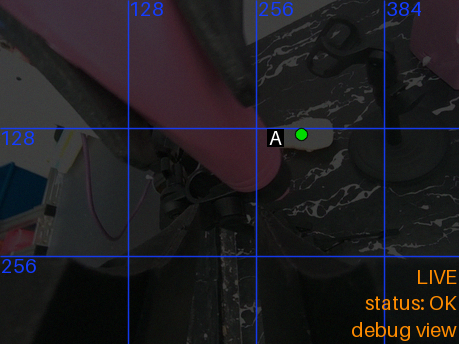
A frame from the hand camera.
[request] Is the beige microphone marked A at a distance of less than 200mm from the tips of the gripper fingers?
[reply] no
